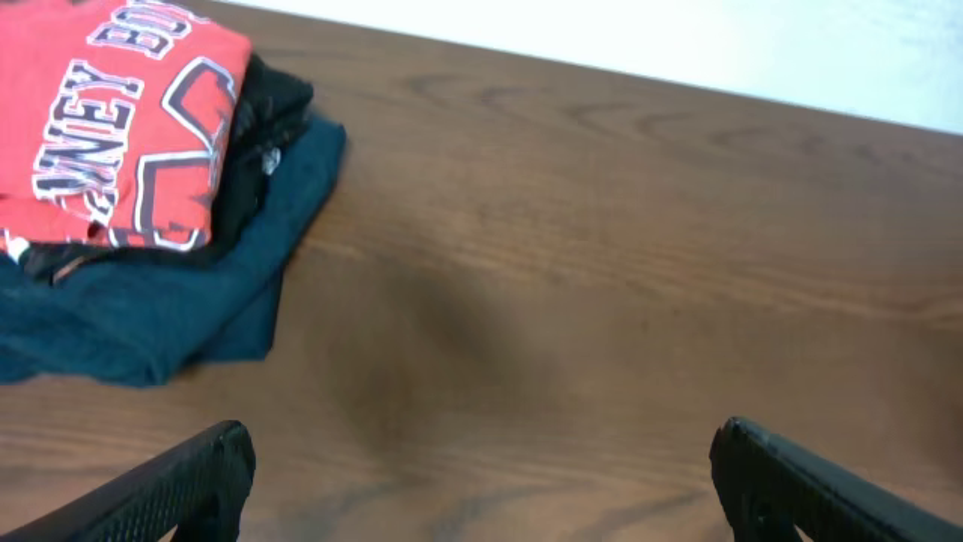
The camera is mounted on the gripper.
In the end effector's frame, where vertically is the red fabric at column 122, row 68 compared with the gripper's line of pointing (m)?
0.052 m up
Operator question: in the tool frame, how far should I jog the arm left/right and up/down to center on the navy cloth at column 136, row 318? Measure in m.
0.222 m left; 0.090 m down
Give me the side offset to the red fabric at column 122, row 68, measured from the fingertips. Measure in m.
0.238 m left
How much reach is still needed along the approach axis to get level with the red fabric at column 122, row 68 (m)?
0.272 m
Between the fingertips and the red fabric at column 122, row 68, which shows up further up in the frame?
the red fabric at column 122, row 68
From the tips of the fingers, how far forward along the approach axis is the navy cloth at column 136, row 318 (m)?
0.192 m
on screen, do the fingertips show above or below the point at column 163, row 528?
above
